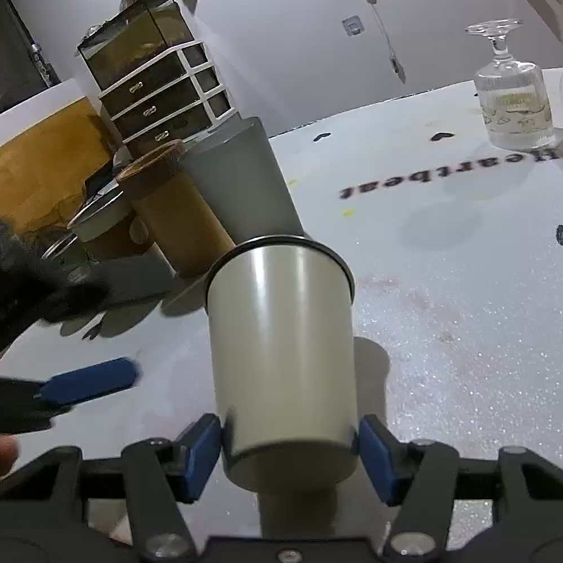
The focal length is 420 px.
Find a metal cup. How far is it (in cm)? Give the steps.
Location: (279, 296)
Endpoints: (279, 235), (285, 491)
Span in pixels = √((285 - 279)² + (491 - 235)²) = 256 px
Actual span ≈ 9.3 cm
Distance from the camera = focal length × actual span / span in pixels = 420 × 9.3 / 256 = 15.3 cm
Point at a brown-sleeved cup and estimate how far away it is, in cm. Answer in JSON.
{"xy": [166, 199], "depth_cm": 35.1}
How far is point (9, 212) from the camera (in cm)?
104.5
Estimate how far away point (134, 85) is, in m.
1.06
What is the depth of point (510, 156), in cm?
33.2
